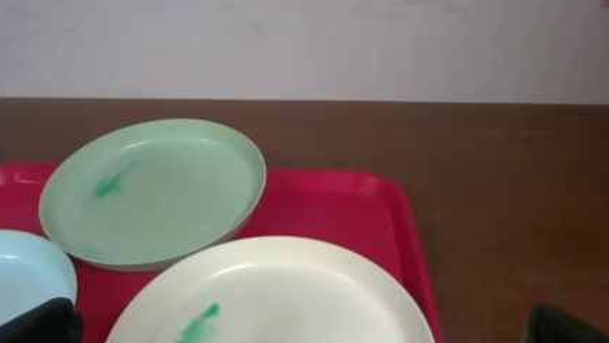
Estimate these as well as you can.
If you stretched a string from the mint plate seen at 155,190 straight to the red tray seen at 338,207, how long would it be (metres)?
0.169
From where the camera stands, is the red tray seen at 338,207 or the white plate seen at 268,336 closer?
white plate
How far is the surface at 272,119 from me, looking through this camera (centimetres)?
57.3
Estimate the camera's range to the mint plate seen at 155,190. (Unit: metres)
0.428
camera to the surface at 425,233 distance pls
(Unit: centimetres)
38.6
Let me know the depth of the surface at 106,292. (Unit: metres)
0.331
